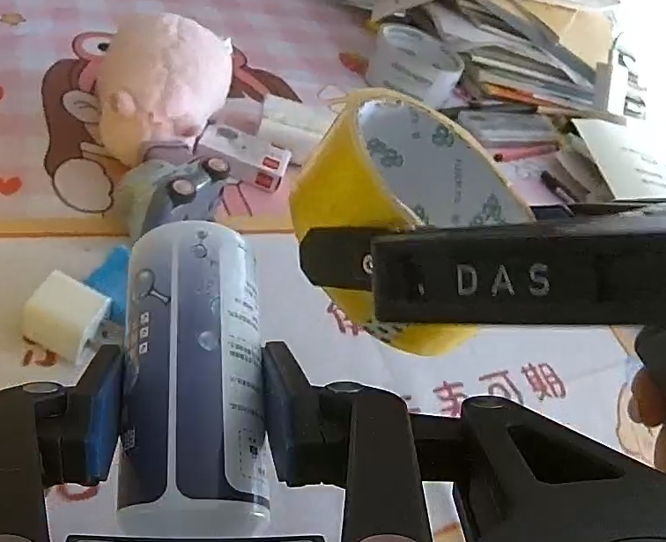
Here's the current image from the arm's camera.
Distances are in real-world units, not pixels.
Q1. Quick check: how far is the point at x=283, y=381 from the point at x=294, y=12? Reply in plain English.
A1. They're about 556 mm apart.

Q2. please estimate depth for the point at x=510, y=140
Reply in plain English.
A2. About 554 mm from the camera.

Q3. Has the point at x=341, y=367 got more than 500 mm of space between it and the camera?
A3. No

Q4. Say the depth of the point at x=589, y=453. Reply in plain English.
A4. Depth: 84 mm.

